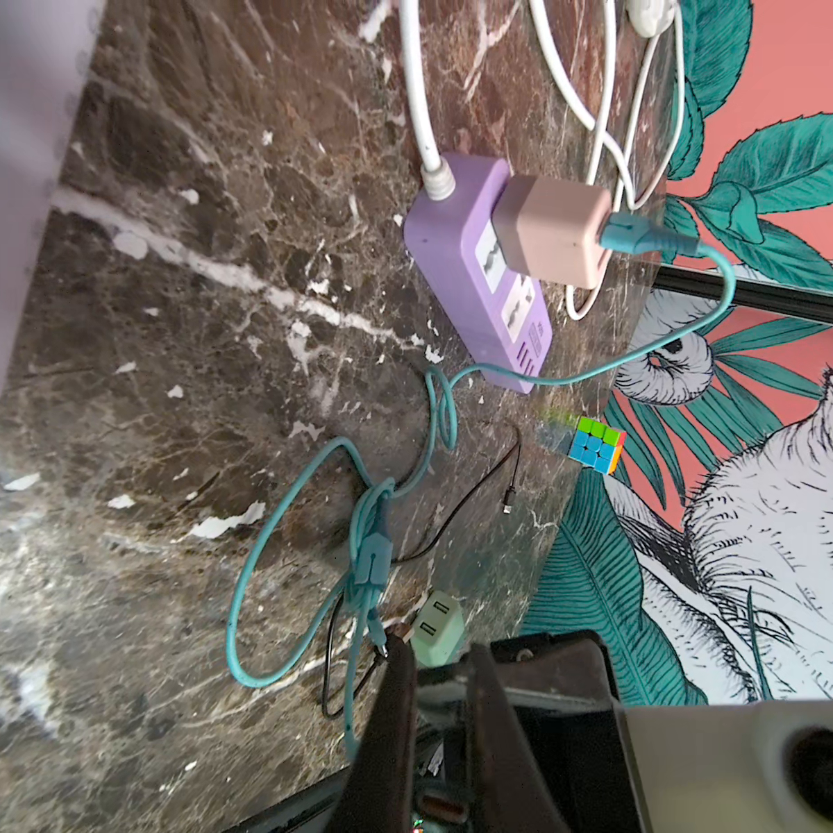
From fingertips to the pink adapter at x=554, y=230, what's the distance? That's about 16.3 cm.
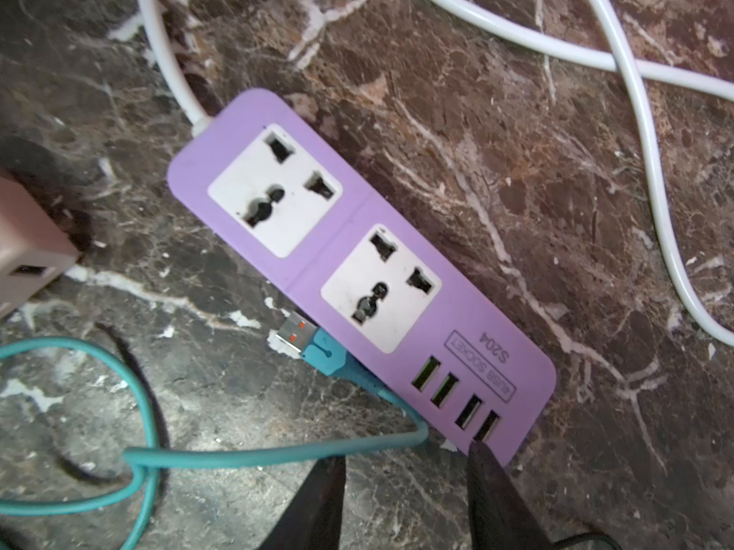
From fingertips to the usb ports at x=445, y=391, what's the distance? That's about 3.1 cm.
